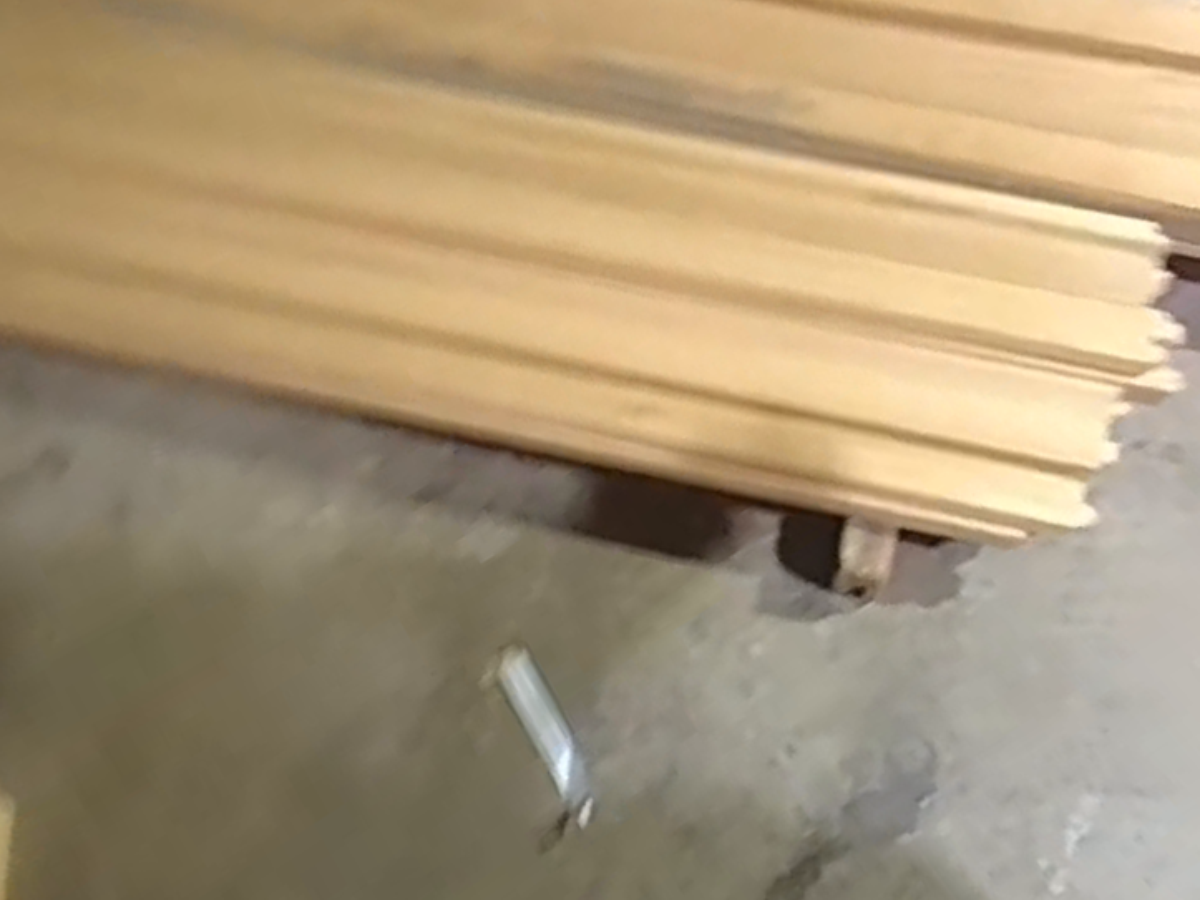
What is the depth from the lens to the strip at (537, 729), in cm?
130.2
